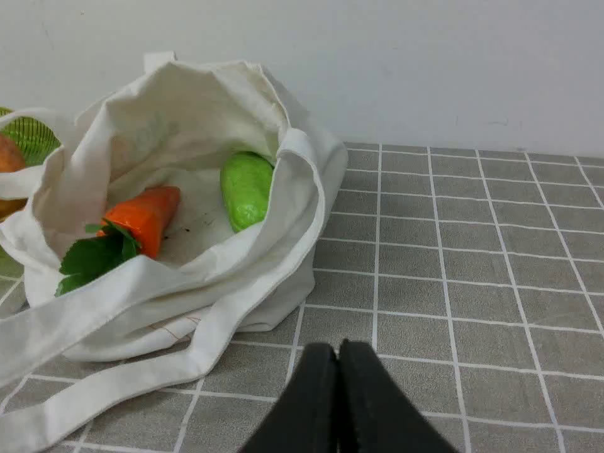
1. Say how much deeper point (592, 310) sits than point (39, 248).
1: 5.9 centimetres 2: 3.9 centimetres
1: 5.9 centimetres
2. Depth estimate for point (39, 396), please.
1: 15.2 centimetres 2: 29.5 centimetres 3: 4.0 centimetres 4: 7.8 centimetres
2: 29.5 centimetres
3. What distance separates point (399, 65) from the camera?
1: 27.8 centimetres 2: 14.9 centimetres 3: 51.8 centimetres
3: 51.8 centimetres
